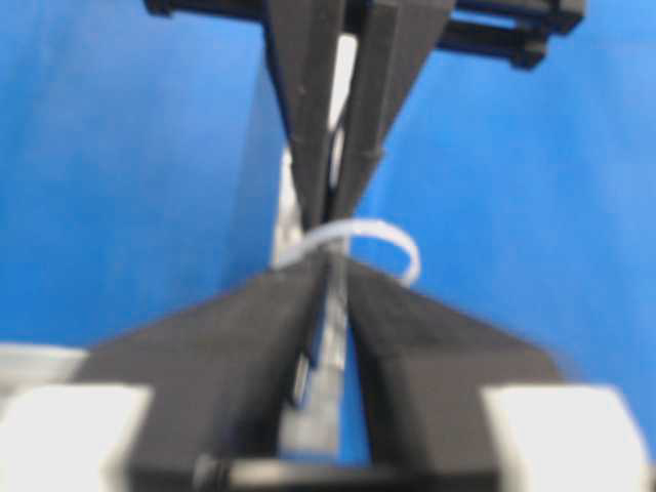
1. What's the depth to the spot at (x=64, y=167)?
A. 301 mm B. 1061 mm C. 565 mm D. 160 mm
A
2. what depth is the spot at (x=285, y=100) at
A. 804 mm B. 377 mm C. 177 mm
C
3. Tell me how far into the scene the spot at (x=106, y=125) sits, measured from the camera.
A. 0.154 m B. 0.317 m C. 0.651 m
B
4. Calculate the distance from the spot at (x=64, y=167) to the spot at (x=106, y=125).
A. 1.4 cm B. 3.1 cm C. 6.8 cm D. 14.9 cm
B
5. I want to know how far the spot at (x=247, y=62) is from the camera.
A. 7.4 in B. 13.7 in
B
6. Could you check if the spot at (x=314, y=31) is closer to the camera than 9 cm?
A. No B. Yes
A
